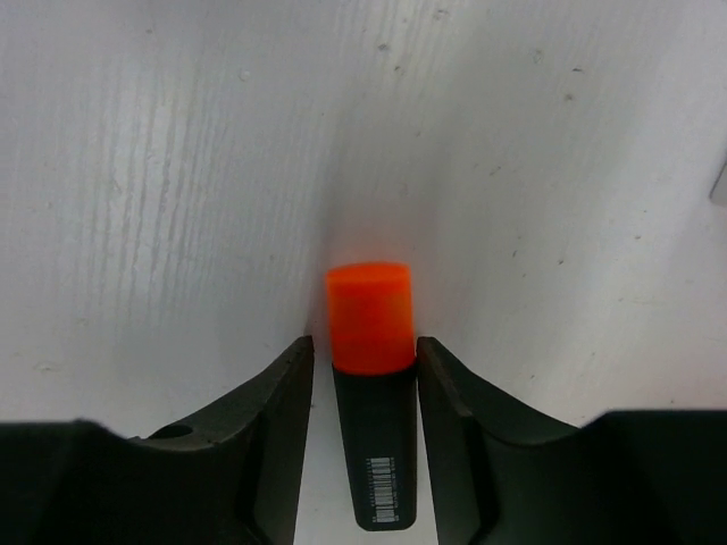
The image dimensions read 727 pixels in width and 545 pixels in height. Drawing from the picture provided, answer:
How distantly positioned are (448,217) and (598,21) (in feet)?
0.222

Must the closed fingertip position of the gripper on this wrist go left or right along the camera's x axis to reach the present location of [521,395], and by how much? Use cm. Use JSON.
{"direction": "right", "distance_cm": 5.9}

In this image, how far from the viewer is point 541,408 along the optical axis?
6.62 inches

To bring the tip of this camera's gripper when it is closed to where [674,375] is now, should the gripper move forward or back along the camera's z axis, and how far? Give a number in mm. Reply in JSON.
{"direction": "forward", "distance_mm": 21}

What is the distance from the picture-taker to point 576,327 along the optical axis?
15.7 cm

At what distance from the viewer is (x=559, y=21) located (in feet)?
0.399

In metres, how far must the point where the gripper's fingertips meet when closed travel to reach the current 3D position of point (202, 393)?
0.057

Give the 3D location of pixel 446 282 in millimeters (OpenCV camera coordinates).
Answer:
(25, 2, 146)

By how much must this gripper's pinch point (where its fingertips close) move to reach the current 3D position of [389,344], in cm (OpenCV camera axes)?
(0.8, -0.2, -1.3)

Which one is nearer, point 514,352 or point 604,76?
point 604,76

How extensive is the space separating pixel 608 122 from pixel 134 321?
15.8cm

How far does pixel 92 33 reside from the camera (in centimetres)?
11.1

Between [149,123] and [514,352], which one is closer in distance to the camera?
[149,123]

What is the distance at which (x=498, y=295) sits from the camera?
0.490 feet

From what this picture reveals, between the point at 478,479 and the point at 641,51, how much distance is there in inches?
5.08

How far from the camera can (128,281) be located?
0.135m

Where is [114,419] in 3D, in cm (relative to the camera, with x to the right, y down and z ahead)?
(-8.7, 4.9, 15.1)

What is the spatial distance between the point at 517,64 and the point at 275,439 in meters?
0.115

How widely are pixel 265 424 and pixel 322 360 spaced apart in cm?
7.3

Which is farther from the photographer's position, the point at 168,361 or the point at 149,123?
the point at 168,361

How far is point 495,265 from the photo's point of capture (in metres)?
0.145

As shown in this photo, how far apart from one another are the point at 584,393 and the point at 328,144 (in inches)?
5.14

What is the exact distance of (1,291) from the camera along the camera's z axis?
131 millimetres

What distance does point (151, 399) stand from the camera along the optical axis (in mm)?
149

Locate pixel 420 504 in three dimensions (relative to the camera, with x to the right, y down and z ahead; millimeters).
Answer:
(21, 92, 178)
